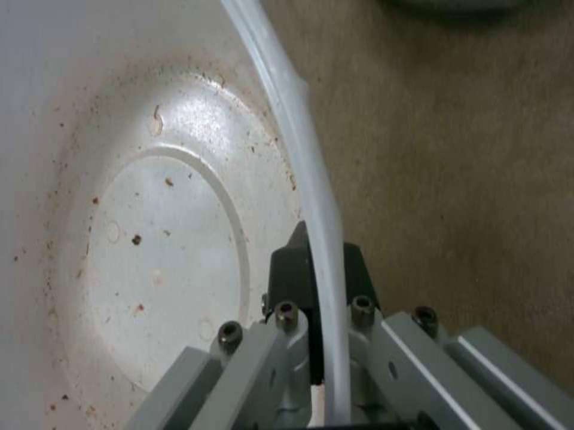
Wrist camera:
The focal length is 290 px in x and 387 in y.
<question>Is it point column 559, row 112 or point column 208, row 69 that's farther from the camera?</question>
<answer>point column 559, row 112</answer>
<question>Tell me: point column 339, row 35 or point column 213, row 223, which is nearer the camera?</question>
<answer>point column 213, row 223</answer>
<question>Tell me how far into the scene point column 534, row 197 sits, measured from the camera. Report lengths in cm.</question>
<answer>54.9</answer>
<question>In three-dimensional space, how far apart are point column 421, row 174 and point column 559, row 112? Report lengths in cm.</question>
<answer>24.3</answer>
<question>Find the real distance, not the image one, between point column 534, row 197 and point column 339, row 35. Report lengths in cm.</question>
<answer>49.2</answer>
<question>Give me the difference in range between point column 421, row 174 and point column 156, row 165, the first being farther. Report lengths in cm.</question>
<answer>48.5</answer>
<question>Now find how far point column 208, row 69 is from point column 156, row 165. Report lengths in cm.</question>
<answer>5.6</answer>
